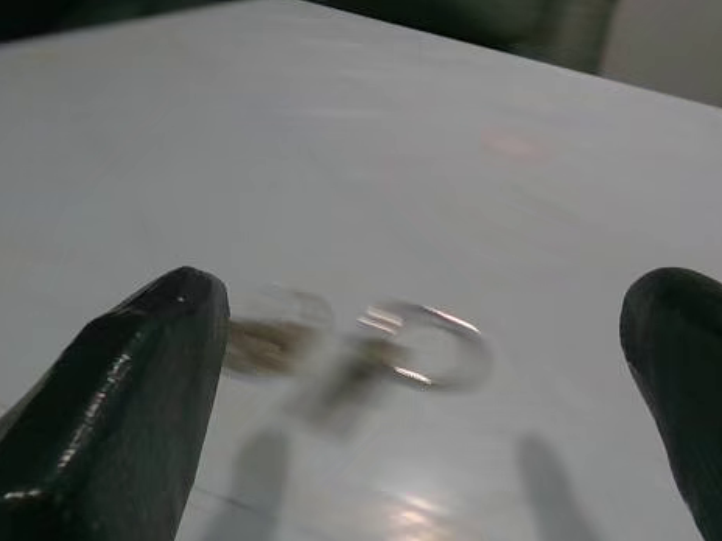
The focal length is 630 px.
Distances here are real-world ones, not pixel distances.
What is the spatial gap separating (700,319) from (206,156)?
1.019 feet

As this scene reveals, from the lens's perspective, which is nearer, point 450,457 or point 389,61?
point 450,457

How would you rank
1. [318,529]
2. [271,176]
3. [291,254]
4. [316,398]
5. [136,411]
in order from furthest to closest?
1. [271,176]
2. [291,254]
3. [316,398]
4. [318,529]
5. [136,411]

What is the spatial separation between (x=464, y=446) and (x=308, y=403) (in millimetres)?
50

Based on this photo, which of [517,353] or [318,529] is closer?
[318,529]

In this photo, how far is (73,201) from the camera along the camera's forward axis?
28.5cm

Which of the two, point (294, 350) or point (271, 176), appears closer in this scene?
point (294, 350)

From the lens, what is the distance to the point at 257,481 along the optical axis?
6.77 inches

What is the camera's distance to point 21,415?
0.209 ft

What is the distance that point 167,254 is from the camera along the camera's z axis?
0.851ft

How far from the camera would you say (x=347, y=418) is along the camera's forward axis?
0.196m

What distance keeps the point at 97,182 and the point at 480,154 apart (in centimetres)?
24.6

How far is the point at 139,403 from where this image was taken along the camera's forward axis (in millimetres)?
68

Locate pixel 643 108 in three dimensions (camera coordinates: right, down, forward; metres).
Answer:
(0.307, -0.176, 0.674)

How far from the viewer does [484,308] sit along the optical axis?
0.259 metres

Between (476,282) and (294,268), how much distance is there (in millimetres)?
80

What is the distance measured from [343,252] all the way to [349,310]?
0.047 metres

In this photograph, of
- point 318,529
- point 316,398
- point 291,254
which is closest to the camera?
point 318,529

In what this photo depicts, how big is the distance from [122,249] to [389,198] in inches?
5.72

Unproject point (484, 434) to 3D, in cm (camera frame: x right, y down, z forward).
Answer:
(3.9, 5.2, 19.9)

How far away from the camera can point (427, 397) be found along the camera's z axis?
209 mm

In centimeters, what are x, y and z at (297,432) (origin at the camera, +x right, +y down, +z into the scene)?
(-1.9, 4.8, 18.8)

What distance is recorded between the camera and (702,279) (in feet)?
0.291
